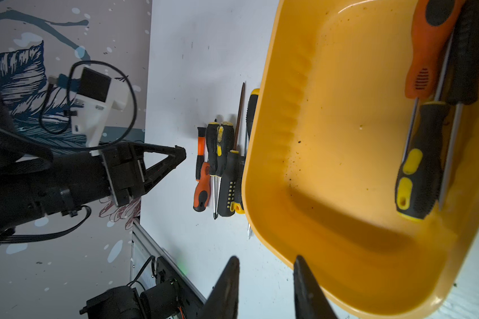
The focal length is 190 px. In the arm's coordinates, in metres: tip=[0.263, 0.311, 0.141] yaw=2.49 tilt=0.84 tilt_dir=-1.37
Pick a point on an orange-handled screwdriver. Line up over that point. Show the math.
Orange-handled screwdriver: at (424, 62)
Going straight down, the gripper lands at: (344, 216)
Offset right in the image ~ 0.065 m
Offset up in the image ~ 0.120 m
Image right, in the arm's axes = (cos(yaw), sin(yaw)) = (cos(2.49), sin(2.49)) = (-0.795, 0.606)
Image up, in the arm's axes = (-sin(yaw), cos(yaw)) = (-0.606, -0.795)
Move = offset right * image right + offset up * image up = 0.065 * (-0.795, 0.606) + 0.120 * (-0.606, -0.795) = (-0.124, -0.056) m
Goal = tip + move = (0.263, 0.311) + (-0.124, -0.056) = (0.139, 0.255) m
Length of the move = sqrt((-0.124)**2 + (-0.056)**2) = 0.136 m
Lined up already (within 0.02 m)? 0.136 >= 0.02, so no
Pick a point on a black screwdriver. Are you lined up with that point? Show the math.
Black screwdriver: at (473, 46)
Going straight down, the gripper lands at: (344, 216)
Offset right in the image ~ 0.090 m
Offset up in the image ~ 0.121 m
Image right, in the arm's axes = (cos(yaw), sin(yaw)) = (cos(2.49), sin(2.49)) = (-0.795, 0.606)
Image up, in the arm's axes = (-sin(yaw), cos(yaw)) = (-0.606, -0.795)
Move = offset right * image right + offset up * image up = 0.090 * (-0.795, 0.606) + 0.121 * (-0.606, -0.795) = (-0.145, -0.042) m
Goal = tip + move = (0.263, 0.311) + (-0.145, -0.042) = (0.118, 0.269) m
Length of the move = sqrt((-0.145)**2 + (-0.042)**2) = 0.151 m
Lined up (within 0.02 m)? 0.151 >= 0.02, so no
